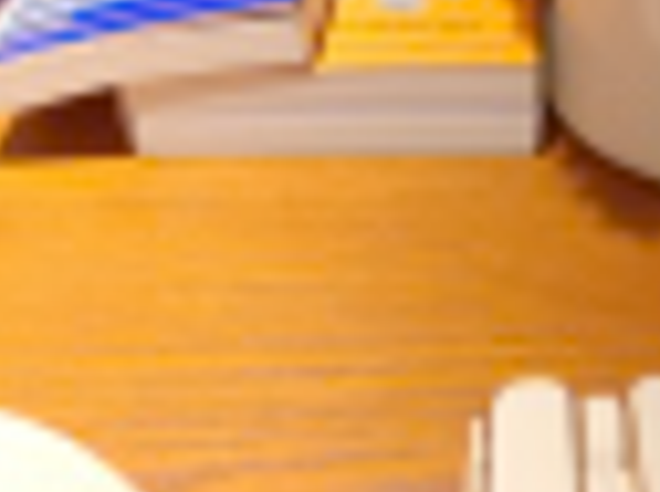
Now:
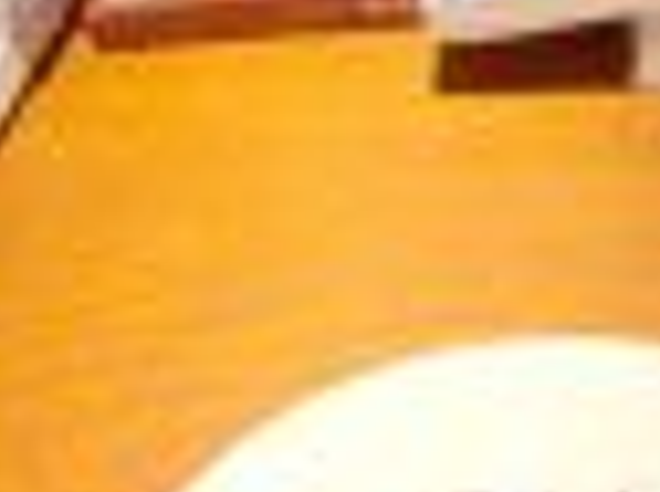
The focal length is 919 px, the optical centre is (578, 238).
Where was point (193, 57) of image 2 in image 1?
out of view
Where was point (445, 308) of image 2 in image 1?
out of view
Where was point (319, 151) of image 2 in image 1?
out of view
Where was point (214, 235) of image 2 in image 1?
out of view
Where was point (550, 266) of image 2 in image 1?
out of view
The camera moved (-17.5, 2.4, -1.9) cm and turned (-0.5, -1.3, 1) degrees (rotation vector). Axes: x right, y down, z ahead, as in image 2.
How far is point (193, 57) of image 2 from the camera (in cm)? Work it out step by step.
In image 1: out of view, so can't triangulate
Estimated depth ≈ 35.8 cm
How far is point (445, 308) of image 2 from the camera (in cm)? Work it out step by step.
In image 1: out of view, so can't triangulate
Estimated depth ≈ 26.6 cm
